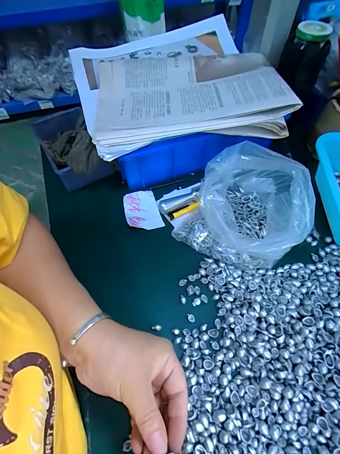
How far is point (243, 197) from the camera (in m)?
0.300
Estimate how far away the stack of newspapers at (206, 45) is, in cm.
41.1
